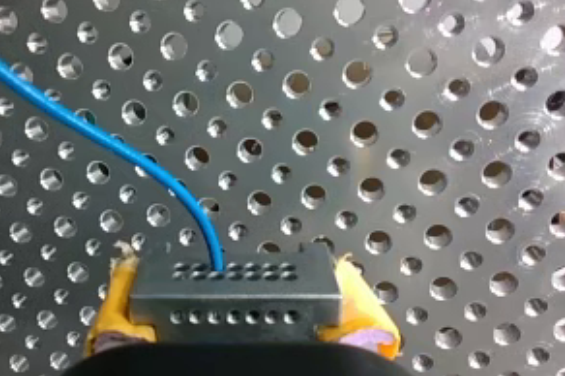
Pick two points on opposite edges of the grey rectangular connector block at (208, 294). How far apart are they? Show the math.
Physical span ≈ 4.0 cm
Edge pixels: (130, 297), (339, 291)
Apparent span = √((339 − 130)² + (297 − 291)²) = 209 px
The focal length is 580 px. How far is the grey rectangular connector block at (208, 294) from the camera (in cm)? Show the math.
Distance = focal length × physical span ÷ apparent span = 580 × 4.0 ÷ 209 = 11.1 cm
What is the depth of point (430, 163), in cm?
19.7
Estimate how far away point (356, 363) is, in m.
0.082
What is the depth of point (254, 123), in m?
0.205
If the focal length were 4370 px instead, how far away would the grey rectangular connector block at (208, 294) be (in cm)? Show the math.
Distance = focal length × physical span ÷ apparent span = 4370 × 4.0 ÷ 209 = 83.6 cm
